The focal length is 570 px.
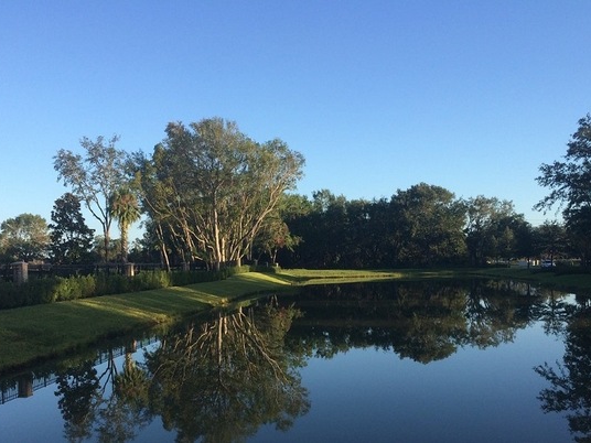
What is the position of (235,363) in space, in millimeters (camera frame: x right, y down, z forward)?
(-1675, 3933, 15735)

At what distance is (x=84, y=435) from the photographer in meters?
9.44

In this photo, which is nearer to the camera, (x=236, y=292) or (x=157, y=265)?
(x=236, y=292)

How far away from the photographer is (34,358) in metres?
16.3

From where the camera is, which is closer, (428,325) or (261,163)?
(428,325)

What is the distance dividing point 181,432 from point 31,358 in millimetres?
8859

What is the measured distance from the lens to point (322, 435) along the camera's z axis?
9252mm

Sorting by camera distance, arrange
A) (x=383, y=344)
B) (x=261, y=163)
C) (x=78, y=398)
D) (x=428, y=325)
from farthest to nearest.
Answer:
(x=261, y=163)
(x=428, y=325)
(x=383, y=344)
(x=78, y=398)

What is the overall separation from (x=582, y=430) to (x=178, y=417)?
688 centimetres

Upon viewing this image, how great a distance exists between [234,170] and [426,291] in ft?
74.7

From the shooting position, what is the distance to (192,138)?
54860 mm

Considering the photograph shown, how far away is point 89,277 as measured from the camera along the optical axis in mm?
30081

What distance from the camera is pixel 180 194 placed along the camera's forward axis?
60.2 m

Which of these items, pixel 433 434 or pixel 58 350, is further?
pixel 58 350

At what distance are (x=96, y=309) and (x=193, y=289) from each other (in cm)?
1483

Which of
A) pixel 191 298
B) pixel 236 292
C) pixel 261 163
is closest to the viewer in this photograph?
pixel 191 298

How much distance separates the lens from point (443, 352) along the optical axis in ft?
57.0

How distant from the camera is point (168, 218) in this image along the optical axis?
67379 millimetres

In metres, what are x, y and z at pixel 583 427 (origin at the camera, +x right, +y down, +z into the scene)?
(4.75, 3.40, 9.59)

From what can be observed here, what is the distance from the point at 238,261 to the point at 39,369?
52.7 metres

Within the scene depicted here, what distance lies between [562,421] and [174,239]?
71.8 metres

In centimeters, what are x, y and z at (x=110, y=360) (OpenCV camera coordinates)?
(-545, 411, 1656)

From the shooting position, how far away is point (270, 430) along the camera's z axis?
9631mm
